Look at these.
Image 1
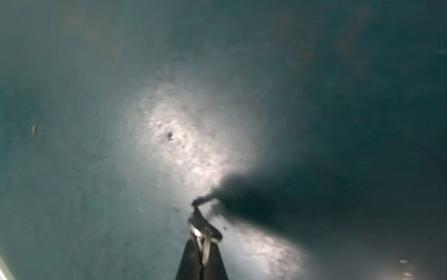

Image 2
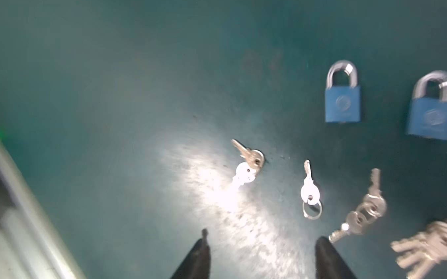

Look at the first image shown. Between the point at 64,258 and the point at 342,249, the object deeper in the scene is the point at 64,258.
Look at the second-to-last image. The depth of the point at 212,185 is 116 mm.
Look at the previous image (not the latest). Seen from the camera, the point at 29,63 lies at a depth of 136 mm.
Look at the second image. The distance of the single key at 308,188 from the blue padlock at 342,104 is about 65 mm.
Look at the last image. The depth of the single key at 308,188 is 168 mm.
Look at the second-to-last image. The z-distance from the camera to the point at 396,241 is 99 mm.
